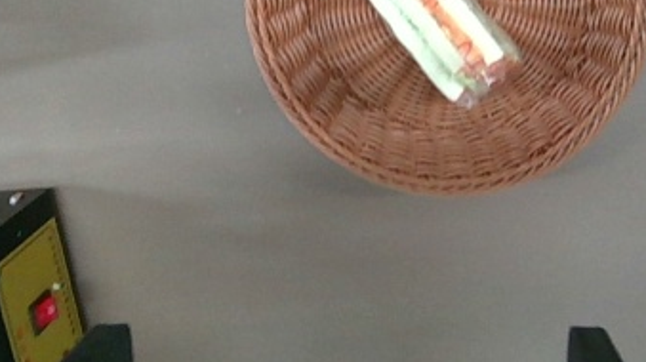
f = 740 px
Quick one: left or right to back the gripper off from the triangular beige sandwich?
Left
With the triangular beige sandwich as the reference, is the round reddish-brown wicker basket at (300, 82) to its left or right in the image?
Left
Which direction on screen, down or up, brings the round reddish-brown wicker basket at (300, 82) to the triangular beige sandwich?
Up
